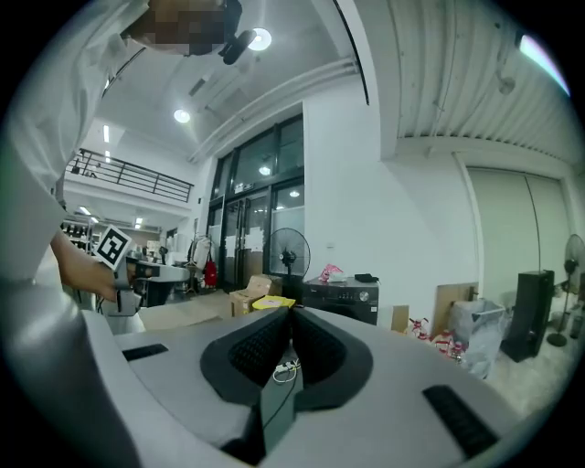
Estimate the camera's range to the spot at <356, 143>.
about 180 centimeters
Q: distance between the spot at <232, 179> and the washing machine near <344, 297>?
about 409 centimeters
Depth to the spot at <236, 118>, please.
about 296 centimeters
